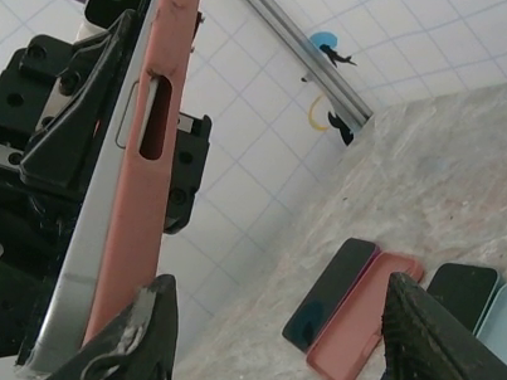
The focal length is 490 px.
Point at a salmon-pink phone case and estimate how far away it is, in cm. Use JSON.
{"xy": [344, 346], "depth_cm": 49.6}
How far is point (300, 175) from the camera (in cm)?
92.9
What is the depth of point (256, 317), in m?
0.671
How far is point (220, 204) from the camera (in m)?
0.859
